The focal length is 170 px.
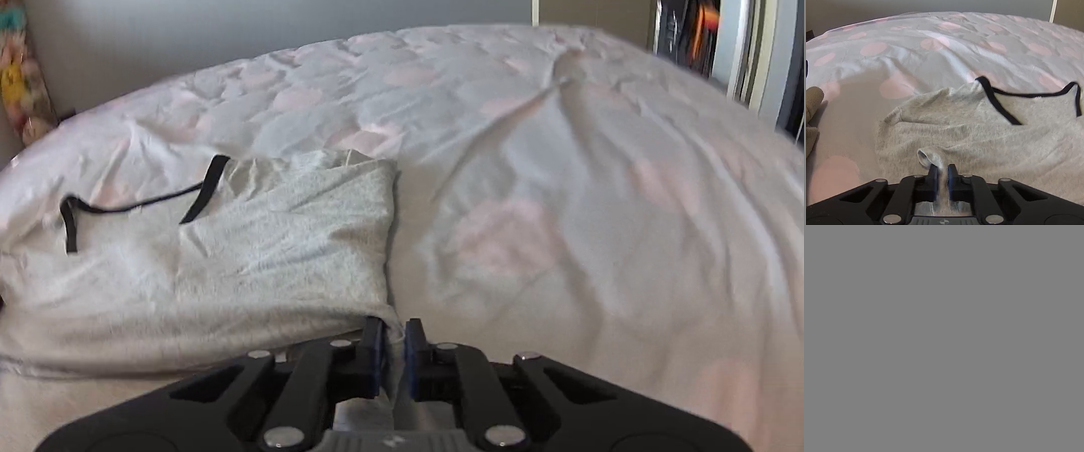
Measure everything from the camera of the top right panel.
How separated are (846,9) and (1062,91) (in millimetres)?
1546

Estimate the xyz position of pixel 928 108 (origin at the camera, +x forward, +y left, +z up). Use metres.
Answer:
(0.211, 0.020, 0.005)

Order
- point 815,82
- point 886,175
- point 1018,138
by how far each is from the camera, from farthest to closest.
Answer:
point 815,82, point 1018,138, point 886,175

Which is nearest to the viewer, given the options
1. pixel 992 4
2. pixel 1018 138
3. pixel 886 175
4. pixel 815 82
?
pixel 886 175

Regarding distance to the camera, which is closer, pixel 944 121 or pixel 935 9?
pixel 944 121

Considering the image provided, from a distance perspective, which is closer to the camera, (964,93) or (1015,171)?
(1015,171)

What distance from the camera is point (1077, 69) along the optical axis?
33.6cm

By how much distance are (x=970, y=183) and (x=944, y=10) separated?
4.543ft

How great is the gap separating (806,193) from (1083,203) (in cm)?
31.0

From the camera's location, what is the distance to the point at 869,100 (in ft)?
0.79

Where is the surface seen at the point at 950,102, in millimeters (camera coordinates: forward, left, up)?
(218, -7, 13)

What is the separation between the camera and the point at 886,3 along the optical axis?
1117 millimetres

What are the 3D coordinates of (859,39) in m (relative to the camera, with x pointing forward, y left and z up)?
(0.431, 0.245, 0.218)

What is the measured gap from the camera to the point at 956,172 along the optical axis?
0.12 m

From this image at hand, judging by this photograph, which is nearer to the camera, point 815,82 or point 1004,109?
point 1004,109

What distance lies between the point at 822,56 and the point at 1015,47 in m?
0.51

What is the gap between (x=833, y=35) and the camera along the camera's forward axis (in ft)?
1.68

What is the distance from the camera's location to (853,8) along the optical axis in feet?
3.60

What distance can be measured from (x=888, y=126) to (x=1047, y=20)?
162.5cm

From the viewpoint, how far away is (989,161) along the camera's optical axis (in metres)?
0.16

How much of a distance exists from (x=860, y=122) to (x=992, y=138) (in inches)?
6.54

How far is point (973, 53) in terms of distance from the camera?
344 millimetres

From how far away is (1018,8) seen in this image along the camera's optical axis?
1.15 meters
